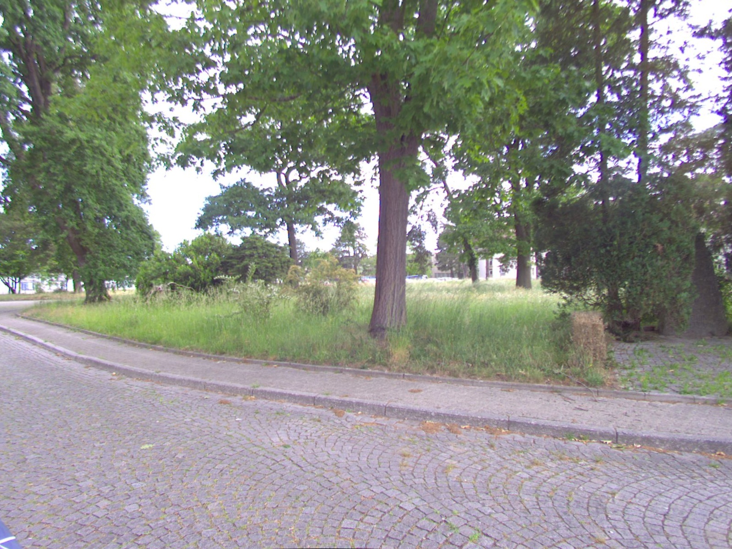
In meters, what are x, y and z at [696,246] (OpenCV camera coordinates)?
(6.47, -0.53, 9.55)

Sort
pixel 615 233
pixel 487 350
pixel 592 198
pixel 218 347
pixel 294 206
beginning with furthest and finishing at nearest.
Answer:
pixel 294 206 → pixel 592 198 → pixel 615 233 → pixel 218 347 → pixel 487 350

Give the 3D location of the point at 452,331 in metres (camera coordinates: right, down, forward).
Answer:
(1.57, 1.01, 8.60)

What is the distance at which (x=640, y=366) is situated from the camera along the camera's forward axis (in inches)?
285

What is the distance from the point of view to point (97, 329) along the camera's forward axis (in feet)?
41.2

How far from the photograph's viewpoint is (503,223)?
38.3 metres

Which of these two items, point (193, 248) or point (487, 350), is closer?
point (487, 350)

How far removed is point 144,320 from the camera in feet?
39.4

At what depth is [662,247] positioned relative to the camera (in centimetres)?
939

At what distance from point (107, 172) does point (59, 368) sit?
52.1 feet

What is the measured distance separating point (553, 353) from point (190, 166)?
610 centimetres

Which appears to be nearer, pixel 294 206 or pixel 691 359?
pixel 691 359

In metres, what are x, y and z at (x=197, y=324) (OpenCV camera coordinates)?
(-3.94, 1.14, 10.40)

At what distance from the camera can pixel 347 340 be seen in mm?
8591

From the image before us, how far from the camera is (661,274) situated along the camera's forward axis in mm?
9298

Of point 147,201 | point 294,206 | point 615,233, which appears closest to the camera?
point 615,233

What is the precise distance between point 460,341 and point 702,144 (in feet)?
21.9

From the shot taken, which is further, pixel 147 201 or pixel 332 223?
pixel 147 201

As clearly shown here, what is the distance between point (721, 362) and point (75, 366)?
11.4m

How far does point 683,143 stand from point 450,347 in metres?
7.15

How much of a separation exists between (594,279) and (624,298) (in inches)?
25.7

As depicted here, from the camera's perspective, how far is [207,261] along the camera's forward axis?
20.5 meters

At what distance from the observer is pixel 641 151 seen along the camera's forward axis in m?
8.19
